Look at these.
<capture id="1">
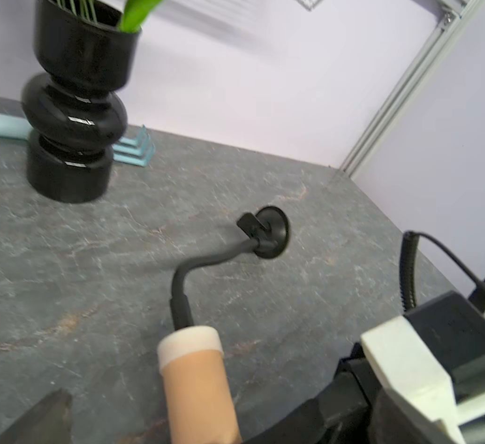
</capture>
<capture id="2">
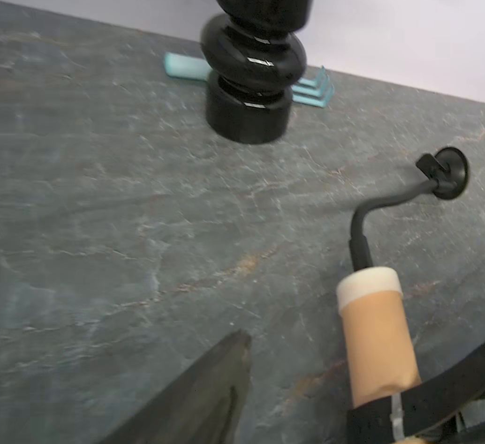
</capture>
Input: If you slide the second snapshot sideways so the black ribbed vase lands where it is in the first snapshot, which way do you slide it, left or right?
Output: left
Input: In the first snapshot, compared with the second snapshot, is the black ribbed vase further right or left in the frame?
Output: left
